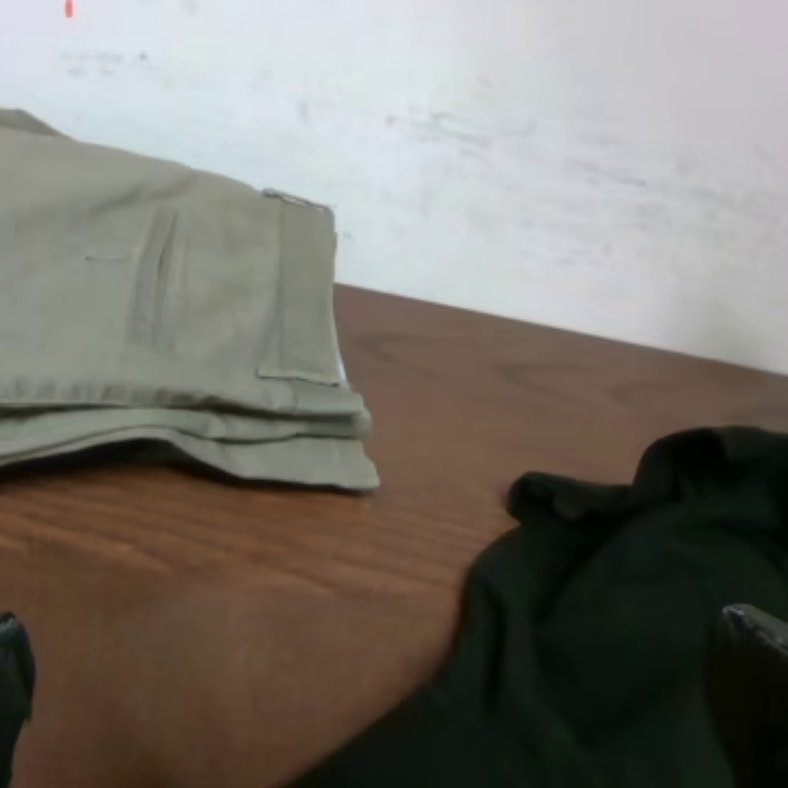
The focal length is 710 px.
Moving straight along its axis, the tool tip reaches the level of the black garment at (563, 701) after 140 millimetres.
The side of the gripper that the cloth at (55, 303) is on is the left.
For alignment with the black garment at (563, 701), the direction of travel is right.
The forward offset of the cloth at (55, 303) from the gripper's fingertips along the gripper's pointing direction is 263 millimetres.
The TCP, moving up or down in the tool frame to center on the black garment at (563, 701), needs to go 175 millimetres down.
